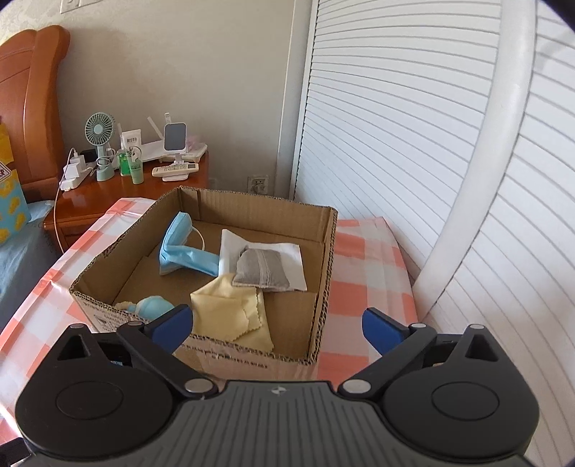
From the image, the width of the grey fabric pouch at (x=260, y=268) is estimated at 57 mm.
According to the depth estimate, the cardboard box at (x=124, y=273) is 309 mm from the camera.
